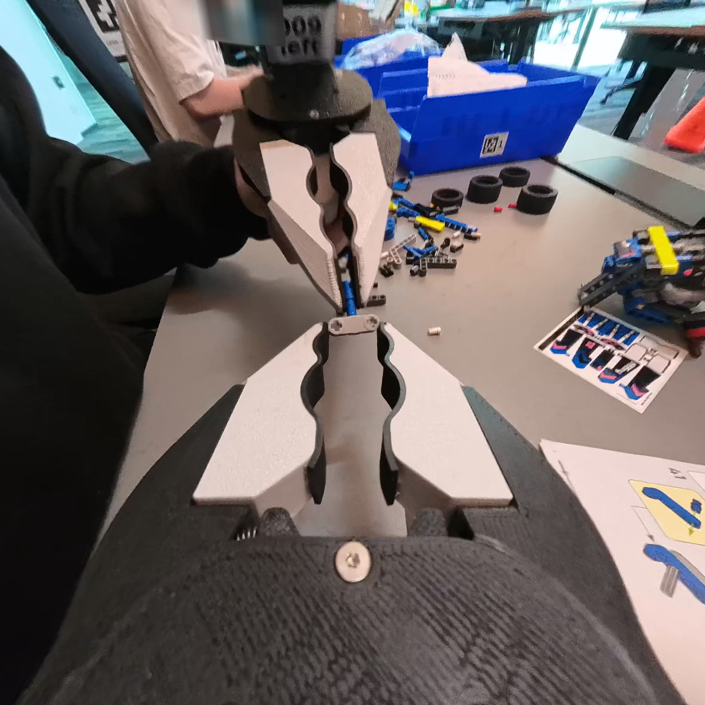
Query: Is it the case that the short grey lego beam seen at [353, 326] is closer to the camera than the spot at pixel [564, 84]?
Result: Yes.
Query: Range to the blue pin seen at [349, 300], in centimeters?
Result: 14.0 cm.
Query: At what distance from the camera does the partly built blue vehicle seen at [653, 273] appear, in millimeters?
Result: 217 mm.
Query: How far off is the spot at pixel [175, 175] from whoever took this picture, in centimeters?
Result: 25.4 cm.
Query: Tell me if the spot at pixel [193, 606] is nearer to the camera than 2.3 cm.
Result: No.
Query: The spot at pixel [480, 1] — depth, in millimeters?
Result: 2954 mm.
